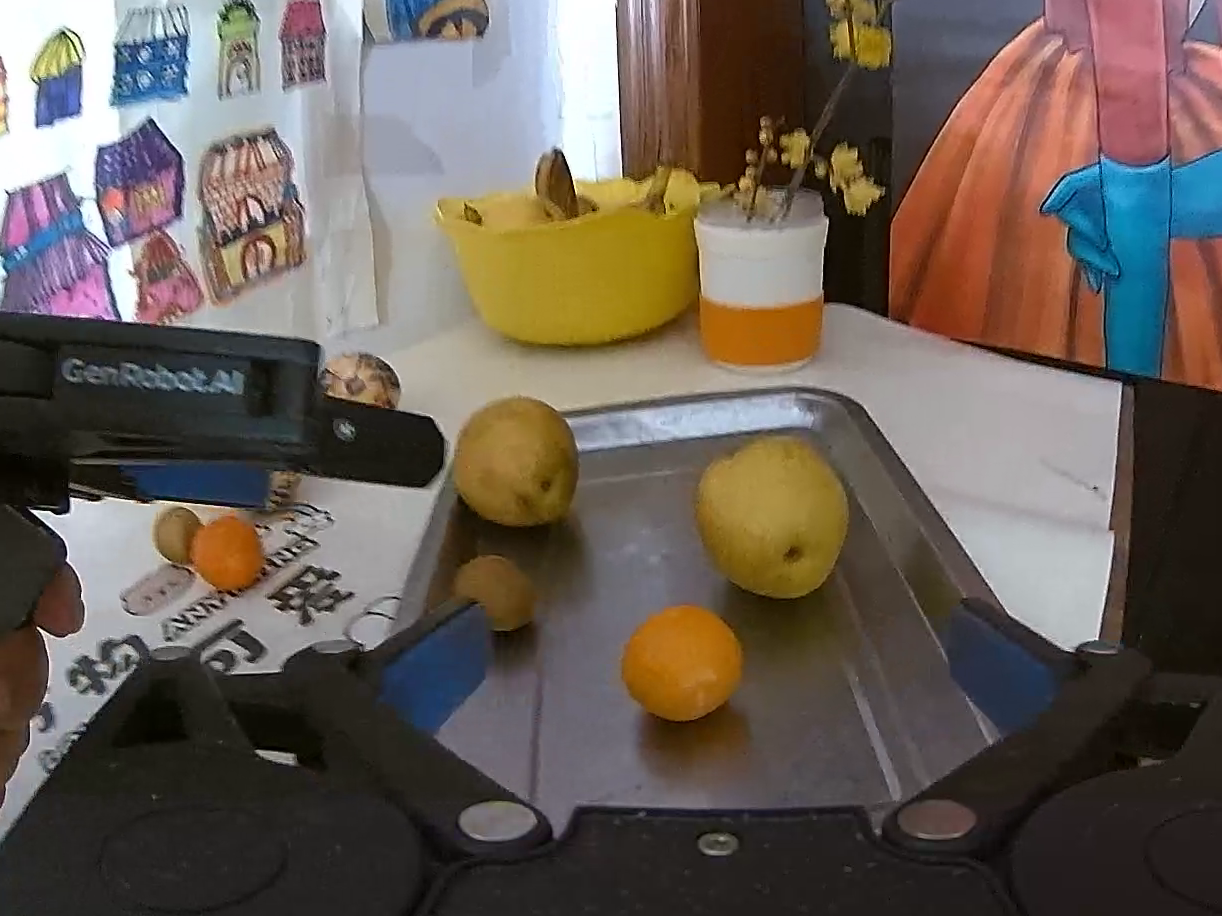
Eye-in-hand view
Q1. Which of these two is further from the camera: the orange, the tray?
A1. tray

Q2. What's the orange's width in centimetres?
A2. 3.6

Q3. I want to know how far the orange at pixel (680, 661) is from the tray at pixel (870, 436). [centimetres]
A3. 17.5

